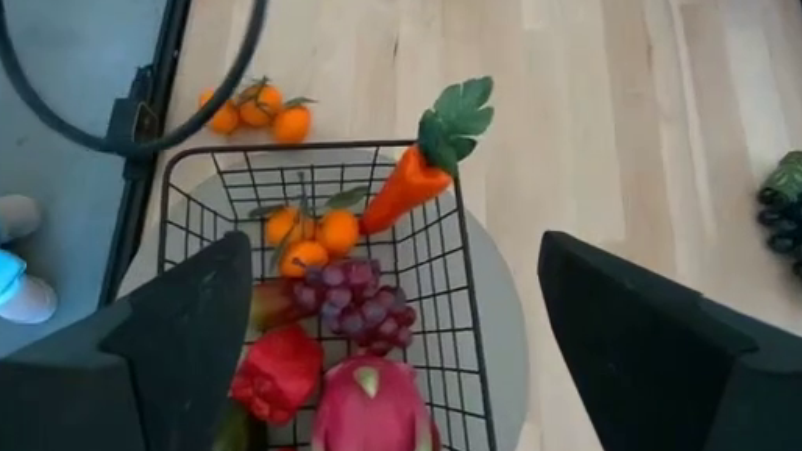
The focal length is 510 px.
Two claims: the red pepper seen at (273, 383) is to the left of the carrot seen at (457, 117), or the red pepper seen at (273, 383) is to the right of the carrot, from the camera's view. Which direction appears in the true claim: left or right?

Left.

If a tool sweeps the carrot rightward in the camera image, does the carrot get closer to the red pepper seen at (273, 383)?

No.

